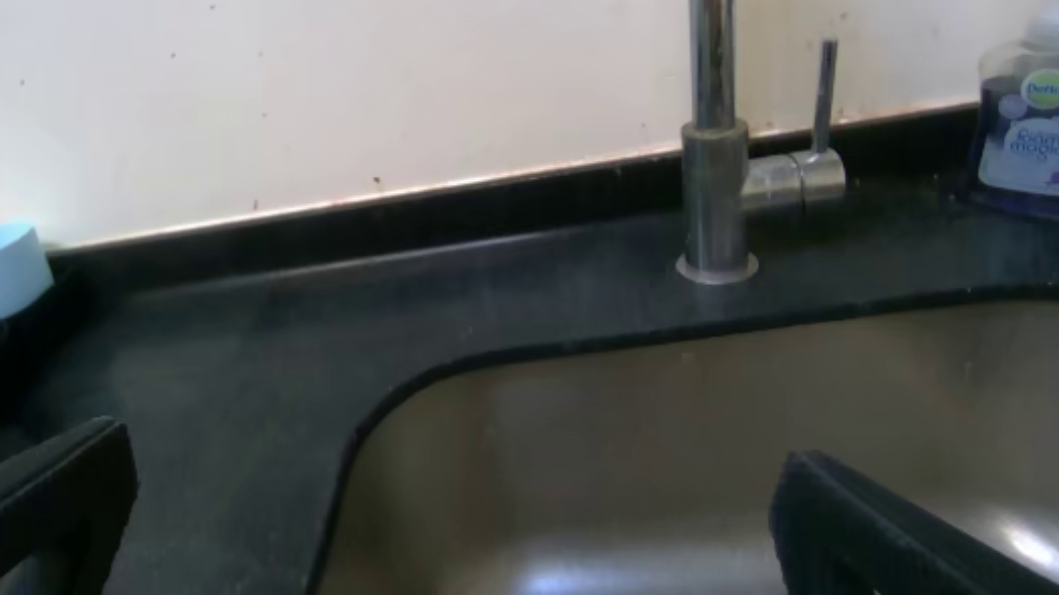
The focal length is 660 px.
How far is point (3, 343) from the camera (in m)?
0.452
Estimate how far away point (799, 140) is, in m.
0.480
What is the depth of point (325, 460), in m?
0.336
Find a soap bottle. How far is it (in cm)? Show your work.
Pixel: (1035, 150)
Endpoints: (1032, 19), (1032, 214)
Size in the image = 214 - 19 = 195 px
Physical size ≈ 12.6 cm
Depth = focal length × physical size / size in the image = 660 × 12.6 / 195 = 42.6 cm
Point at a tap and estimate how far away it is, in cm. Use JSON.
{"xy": [735, 184], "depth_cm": 39.4}
